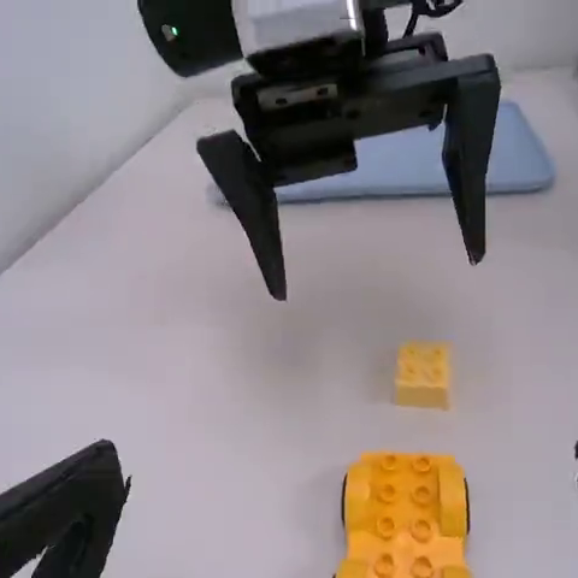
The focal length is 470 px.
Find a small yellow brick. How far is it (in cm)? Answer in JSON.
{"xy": [423, 376], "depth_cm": 28.5}
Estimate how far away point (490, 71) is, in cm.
19.9
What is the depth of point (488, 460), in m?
0.259
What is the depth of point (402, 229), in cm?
45.5
